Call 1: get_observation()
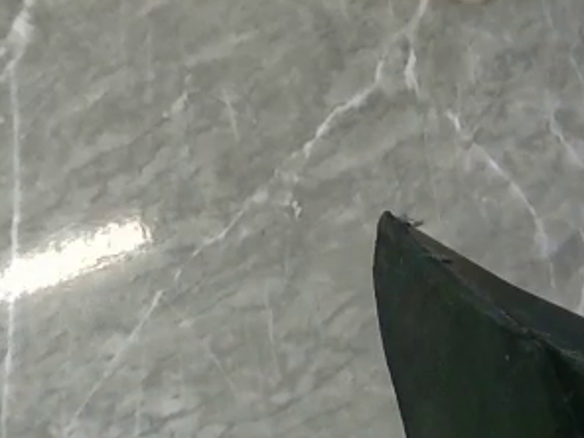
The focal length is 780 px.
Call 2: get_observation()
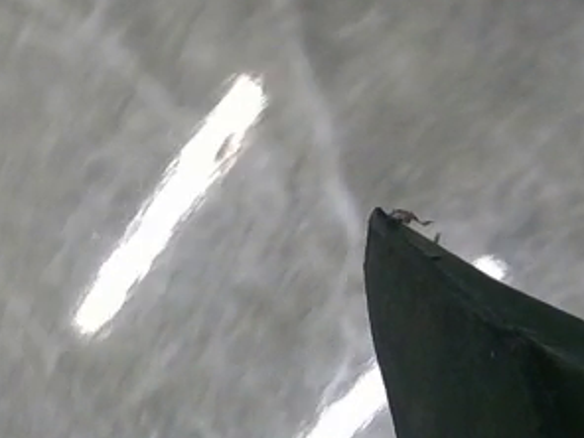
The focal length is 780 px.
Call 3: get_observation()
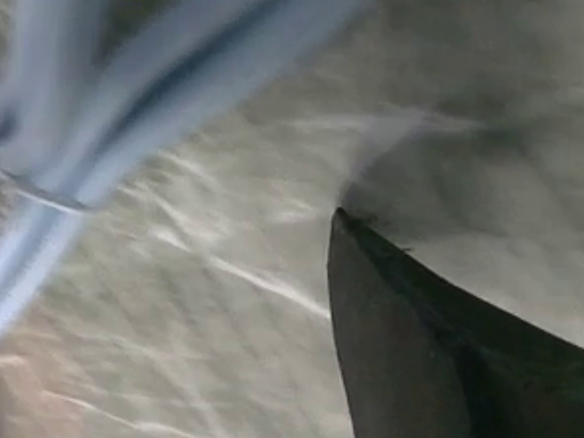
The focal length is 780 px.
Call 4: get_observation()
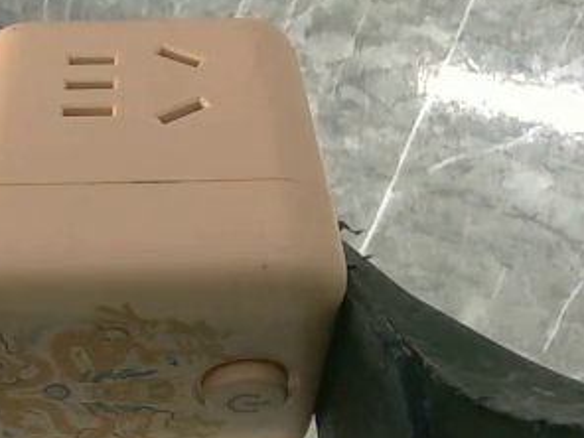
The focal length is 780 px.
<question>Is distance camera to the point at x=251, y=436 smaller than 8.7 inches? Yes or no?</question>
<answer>Yes</answer>
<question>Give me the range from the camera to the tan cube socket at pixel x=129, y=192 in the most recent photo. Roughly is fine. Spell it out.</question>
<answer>Four inches</answer>
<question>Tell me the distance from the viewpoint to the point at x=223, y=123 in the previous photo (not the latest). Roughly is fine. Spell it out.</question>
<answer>Six inches</answer>
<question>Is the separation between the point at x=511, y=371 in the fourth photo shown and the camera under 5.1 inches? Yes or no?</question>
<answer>Yes</answer>
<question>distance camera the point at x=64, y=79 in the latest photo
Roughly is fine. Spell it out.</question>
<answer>Five inches</answer>
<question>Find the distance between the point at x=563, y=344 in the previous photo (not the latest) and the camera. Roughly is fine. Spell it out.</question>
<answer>Four inches</answer>
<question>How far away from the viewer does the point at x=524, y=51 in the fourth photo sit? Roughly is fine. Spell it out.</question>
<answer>Ten inches</answer>
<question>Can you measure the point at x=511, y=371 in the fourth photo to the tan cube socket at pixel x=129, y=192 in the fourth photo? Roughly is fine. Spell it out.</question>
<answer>Two inches</answer>
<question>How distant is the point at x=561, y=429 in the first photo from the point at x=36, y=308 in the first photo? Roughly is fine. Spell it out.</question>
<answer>Fifteen inches</answer>
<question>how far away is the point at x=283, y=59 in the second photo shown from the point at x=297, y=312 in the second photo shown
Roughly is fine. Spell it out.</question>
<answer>Four inches</answer>
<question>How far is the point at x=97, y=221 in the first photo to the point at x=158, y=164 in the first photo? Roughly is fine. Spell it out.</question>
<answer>Two inches</answer>
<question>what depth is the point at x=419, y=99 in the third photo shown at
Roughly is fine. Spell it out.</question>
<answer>Five inches</answer>
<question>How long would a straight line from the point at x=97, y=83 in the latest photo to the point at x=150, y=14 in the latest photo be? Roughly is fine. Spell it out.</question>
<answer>Twelve inches</answer>
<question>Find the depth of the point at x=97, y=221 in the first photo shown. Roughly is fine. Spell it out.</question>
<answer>Sixteen inches</answer>
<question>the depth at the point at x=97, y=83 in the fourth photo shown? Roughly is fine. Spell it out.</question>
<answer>Five inches</answer>
